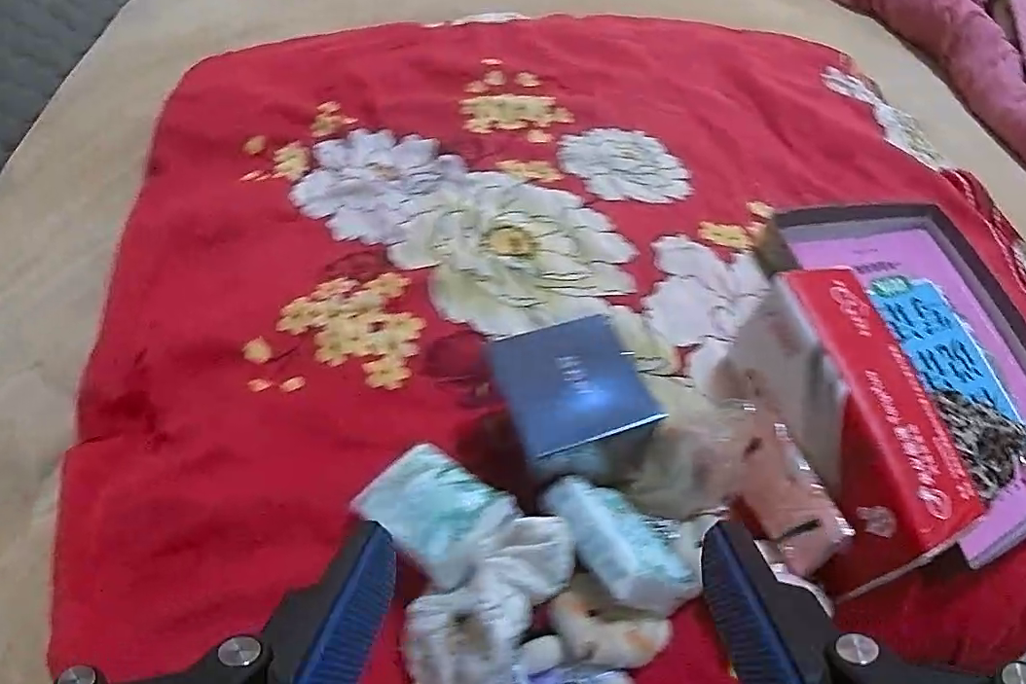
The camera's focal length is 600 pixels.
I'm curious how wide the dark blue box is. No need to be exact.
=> 73 mm
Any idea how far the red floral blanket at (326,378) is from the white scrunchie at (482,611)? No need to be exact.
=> 202 mm
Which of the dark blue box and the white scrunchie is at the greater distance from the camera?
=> The dark blue box
